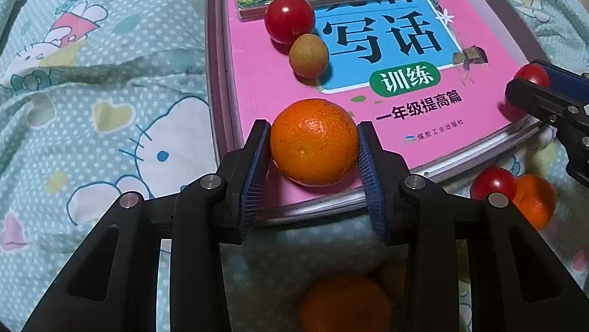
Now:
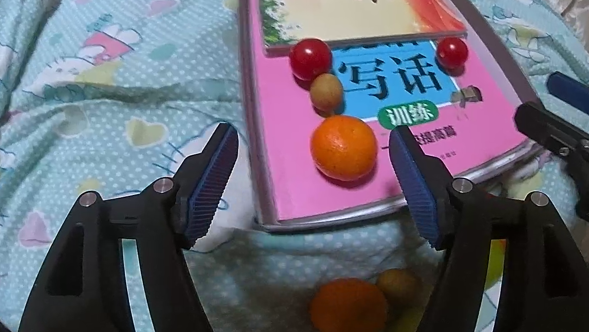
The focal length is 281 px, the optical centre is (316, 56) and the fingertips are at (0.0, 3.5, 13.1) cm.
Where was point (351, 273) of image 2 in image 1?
[346, 269]
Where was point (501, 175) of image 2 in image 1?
[526, 141]
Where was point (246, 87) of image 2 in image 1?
[214, 54]
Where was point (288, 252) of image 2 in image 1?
[269, 250]
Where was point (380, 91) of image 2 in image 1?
[372, 53]
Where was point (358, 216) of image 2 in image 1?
[349, 206]
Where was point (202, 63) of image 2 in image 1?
[169, 33]
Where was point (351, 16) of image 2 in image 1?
out of view
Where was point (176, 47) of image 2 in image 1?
[141, 17]
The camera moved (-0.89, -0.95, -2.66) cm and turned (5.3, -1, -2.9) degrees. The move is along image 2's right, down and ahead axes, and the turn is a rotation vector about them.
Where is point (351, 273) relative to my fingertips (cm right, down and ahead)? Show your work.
Match in image 1: (346, 269)
Lens distortion: too large to triangulate
Depth by eye ≈ 12.1 cm
Right of the camera ≈ 2.0 cm
Down from the camera ≈ 12.1 cm
From the fingertips = (right, down, depth) − fingertips = (2.0, 12.1, 12.1) − (0.0, 3.5, 13.1) = (2.0, 8.6, -1.0) cm
Between the fingers? no
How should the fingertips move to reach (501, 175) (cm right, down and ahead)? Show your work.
Match in image 1: (526, 141)
Lens distortion: too large to triangulate
Depth by eye ≈ 16.0 cm
Right of the camera ≈ 13.7 cm
Down from the camera ≈ 8.7 cm
From the fingertips = (right, down, depth) − fingertips = (13.7, 8.7, 16.0) − (0.0, 3.5, 13.1) = (13.7, 5.2, 2.9) cm
Between the fingers? no
